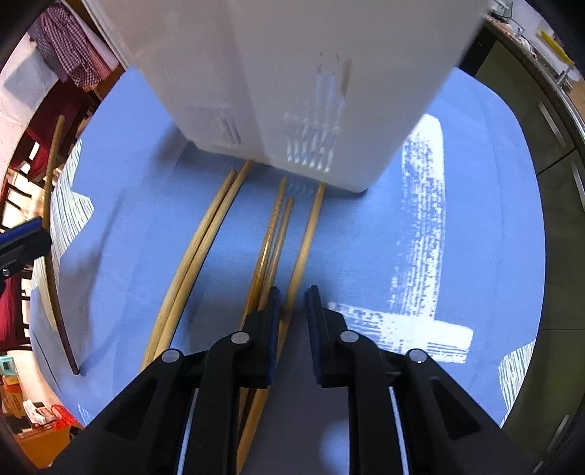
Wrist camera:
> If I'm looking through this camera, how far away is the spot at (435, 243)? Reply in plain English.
The camera is 13.3 centimetres from the spot at (435, 243).
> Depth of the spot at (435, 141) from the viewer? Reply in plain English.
Approximately 15.1 centimetres.
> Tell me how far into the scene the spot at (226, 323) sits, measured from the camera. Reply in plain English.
Its depth is about 12.7 centimetres.
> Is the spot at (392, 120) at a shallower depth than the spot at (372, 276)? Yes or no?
yes
